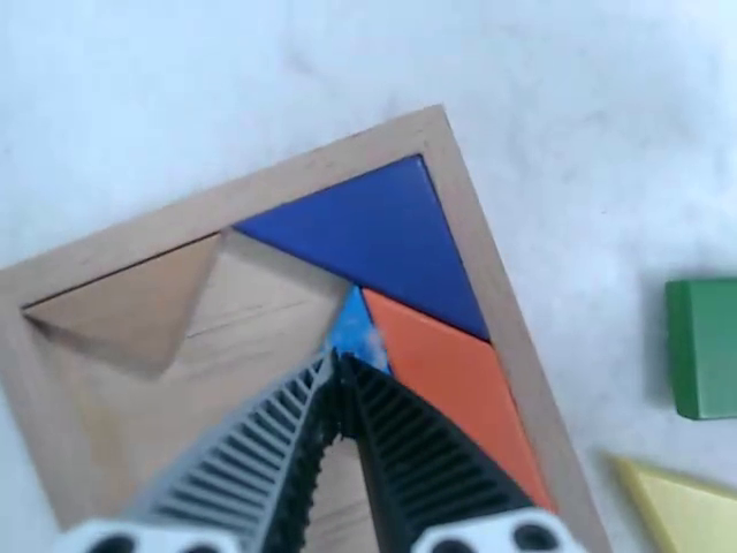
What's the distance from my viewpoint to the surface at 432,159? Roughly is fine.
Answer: 13 centimetres
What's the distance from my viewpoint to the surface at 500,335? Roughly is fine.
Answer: 13 centimetres
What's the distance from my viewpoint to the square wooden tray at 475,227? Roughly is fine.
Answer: 13 centimetres
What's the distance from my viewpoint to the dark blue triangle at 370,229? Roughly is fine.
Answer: 12 centimetres
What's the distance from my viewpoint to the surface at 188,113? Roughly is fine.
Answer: 13 centimetres
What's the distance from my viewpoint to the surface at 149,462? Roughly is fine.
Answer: 13 centimetres
